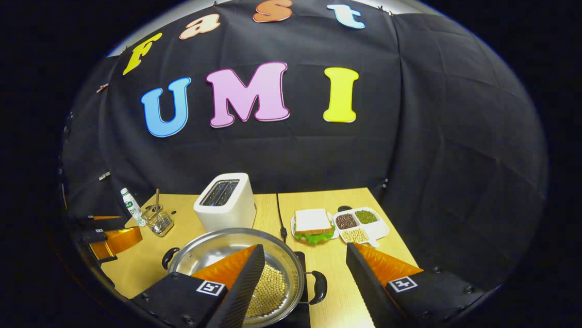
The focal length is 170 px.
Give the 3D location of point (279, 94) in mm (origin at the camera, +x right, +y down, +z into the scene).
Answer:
(-54, -352, 682)

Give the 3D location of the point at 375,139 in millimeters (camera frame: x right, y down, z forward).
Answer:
(435, -153, 781)

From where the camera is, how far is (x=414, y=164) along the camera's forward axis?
2.270 ft

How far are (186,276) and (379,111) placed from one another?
920 millimetres

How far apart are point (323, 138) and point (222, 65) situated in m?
0.64

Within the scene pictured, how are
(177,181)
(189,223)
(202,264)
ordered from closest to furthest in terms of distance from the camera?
(202,264)
(189,223)
(177,181)

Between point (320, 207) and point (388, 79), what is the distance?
2.635ft

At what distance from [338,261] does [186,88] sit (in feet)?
3.26

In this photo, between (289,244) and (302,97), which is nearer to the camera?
(289,244)

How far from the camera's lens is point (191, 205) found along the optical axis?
66.1 centimetres

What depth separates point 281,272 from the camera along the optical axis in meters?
0.28

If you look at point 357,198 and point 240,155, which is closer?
point 357,198

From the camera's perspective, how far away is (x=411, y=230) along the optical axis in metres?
0.71

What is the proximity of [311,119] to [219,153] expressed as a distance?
473mm

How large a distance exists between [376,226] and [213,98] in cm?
87.8

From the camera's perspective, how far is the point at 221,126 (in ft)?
2.34

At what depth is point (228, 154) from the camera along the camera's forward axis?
0.76 metres

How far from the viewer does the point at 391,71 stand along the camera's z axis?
63.2cm

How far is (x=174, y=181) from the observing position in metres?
0.77

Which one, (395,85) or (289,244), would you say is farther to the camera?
(395,85)

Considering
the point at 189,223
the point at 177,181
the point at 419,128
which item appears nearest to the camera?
the point at 189,223

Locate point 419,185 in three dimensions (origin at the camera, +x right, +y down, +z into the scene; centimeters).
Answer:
(66.9, 11.4, 67.3)

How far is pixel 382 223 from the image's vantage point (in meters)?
0.44
